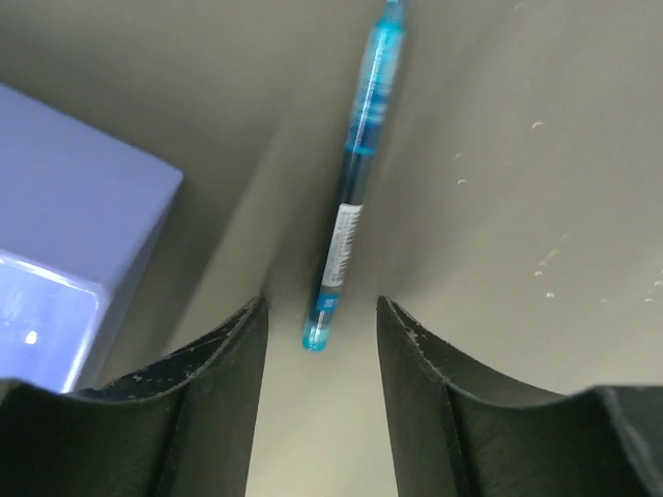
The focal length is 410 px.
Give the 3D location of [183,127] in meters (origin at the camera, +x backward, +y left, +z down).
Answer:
(-0.122, 0.045, -0.038)

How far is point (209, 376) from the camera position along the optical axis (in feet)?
0.259

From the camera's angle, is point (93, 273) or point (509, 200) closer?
point (93, 273)

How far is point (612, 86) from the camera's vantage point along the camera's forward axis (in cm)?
12.4

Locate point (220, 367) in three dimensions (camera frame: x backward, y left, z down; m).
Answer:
(-0.085, 0.023, 0.024)

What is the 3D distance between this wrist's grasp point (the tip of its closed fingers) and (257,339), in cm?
3.1

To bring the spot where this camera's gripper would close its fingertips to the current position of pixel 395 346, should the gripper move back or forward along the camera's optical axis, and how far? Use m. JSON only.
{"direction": "back", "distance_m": 0.040}

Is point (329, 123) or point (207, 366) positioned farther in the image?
point (329, 123)

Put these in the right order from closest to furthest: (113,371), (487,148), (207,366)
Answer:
(207,366), (487,148), (113,371)

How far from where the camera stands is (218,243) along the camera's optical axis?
14.0 cm

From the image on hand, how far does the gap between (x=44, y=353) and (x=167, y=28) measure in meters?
0.089

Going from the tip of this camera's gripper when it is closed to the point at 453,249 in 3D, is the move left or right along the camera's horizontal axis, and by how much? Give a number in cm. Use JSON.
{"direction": "right", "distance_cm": 4.8}

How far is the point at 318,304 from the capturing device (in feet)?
0.480

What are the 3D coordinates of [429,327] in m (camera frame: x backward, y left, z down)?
(-0.162, -0.039, 0.030)

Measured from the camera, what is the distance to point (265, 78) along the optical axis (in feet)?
0.386

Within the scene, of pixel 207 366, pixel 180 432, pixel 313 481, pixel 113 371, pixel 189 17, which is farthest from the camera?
pixel 313 481

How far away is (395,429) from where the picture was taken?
110mm

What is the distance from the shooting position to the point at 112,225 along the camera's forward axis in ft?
0.279

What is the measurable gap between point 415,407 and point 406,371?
0.011 metres

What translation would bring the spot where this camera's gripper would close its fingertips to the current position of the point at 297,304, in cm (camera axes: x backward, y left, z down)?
(-0.4, 0.9, 0.0)

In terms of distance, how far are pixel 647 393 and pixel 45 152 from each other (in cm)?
11.7

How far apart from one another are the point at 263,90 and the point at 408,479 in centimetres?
11.0

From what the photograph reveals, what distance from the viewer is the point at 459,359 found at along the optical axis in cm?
9.0

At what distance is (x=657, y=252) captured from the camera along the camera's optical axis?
152 millimetres

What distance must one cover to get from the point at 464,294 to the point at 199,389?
0.369 feet

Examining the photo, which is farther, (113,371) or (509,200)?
(113,371)

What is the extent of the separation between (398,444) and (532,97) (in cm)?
11.0
